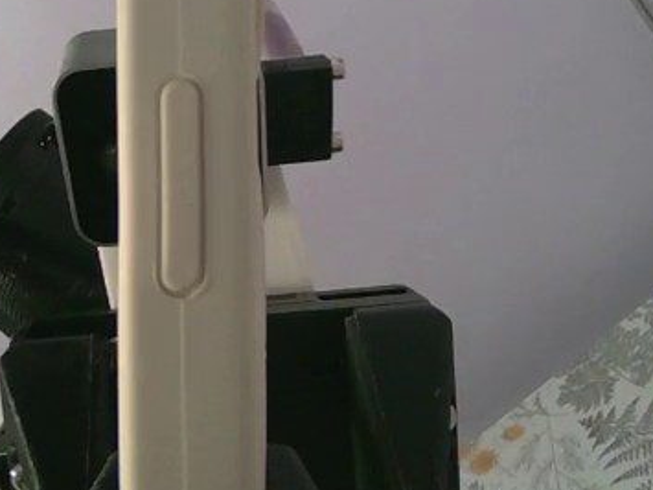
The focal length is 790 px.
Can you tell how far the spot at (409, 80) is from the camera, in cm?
Roughly 76.8 centimeters from the viewpoint.
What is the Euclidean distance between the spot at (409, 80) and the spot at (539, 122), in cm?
roughly 13.9 centimeters
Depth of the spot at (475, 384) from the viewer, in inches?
Approximately 34.0 inches.
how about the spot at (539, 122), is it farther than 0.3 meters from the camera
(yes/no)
Yes
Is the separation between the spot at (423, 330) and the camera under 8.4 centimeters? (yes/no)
No
